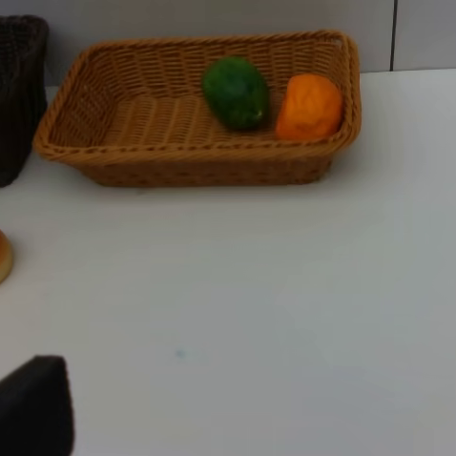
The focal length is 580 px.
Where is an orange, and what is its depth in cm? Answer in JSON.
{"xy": [311, 112], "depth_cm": 55.7}
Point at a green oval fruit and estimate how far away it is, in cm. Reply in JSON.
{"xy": [237, 93], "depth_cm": 59.9}
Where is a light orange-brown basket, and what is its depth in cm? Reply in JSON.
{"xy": [129, 119], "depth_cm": 66.5}
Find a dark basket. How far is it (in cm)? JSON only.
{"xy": [6, 90], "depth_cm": 55.7}
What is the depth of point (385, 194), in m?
0.559
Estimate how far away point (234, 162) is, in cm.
54.0
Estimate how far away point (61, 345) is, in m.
0.468
